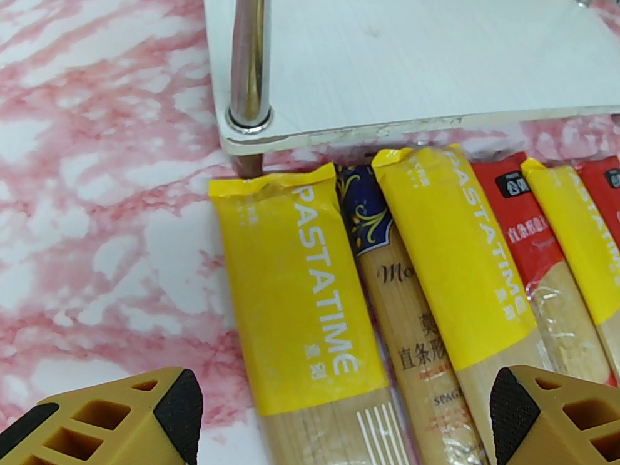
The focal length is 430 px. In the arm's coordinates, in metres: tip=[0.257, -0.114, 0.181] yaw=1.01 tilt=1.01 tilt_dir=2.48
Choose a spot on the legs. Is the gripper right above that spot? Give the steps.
Legs: pixel (249, 4)
Spot straight below the gripper: (277, 396)
Offset right in the image: about -0.031 m
Offset up in the image: about 0.148 m
Image right, in the arm's axes = (cos(yaw), sin(yaw)) = (cos(1.01), sin(1.01)) = (0.532, 0.847)
Image up, in the arm's axes = (-sin(yaw), cos(yaw)) = (-0.847, 0.532)
Move = offset right * image right + offset up * image up = -0.031 * (0.532, 0.847) + 0.148 * (-0.847, 0.532) = (-0.142, 0.052) m
New position = tip + move = (0.257, -0.114) + (-0.142, 0.052) = (0.115, -0.062) m
Length of the move = sqrt((-0.142)^2 + 0.052^2) = 0.151 m
Lined up (within 0.02 m)? 0.151 >= 0.02, so no
